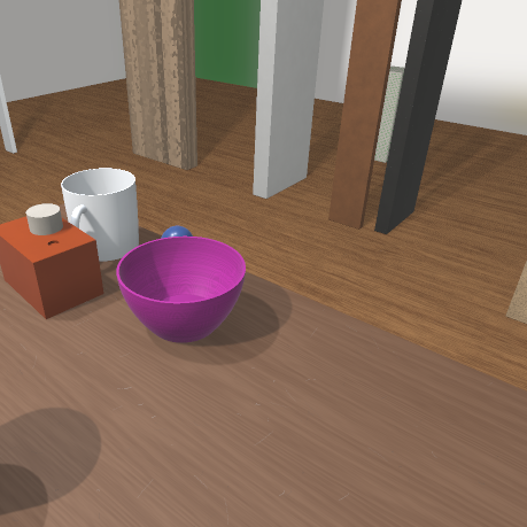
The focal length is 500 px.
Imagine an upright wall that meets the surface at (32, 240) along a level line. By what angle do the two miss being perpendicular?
About 1°

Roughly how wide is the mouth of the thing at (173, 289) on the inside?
About 123 mm

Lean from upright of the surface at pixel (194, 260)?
About 18°

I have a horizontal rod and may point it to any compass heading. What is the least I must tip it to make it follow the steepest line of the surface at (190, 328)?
About 66°

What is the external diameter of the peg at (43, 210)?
About 36 mm

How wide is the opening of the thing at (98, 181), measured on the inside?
About 88 mm

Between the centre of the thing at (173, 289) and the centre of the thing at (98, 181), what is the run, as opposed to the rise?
About 202 mm

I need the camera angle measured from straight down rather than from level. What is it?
About 59°

